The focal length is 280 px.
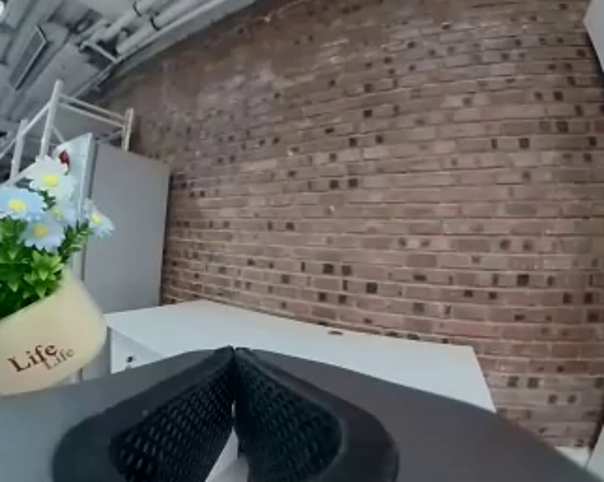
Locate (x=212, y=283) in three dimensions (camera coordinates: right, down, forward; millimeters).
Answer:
(-456, 224, 1407)

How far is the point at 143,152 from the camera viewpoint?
5.581 ft

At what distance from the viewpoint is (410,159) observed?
1.05m

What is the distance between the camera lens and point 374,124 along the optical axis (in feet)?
3.61

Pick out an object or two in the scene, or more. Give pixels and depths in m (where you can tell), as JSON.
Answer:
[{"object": "pot", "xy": [40, 342]}, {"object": "table", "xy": [331, 350], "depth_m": 0.887}]

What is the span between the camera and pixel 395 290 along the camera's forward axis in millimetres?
1065

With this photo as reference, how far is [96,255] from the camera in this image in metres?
1.08

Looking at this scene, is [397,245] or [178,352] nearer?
[178,352]

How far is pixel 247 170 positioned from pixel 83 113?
1.24 meters

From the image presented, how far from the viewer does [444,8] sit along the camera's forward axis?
0.96 meters

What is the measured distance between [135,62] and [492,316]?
2823mm

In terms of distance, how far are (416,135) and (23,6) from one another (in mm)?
3014

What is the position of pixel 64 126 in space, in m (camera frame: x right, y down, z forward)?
(-1.667, -0.823, 1.471)

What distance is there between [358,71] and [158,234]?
1.31 m

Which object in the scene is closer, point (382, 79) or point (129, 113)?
point (382, 79)

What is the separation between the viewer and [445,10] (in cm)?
96.0

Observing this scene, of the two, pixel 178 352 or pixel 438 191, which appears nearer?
pixel 178 352

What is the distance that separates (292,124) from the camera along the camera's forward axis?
4.086ft
